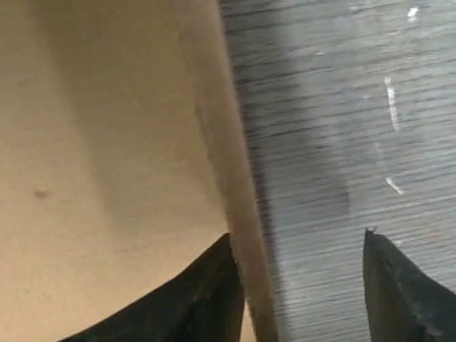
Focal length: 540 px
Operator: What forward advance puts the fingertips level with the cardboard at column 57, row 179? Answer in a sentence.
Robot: The cardboard at column 57, row 179 lies ahead of the gripper tips, along the gripper axis, by 0.008 m.
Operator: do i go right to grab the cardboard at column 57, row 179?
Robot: Nope
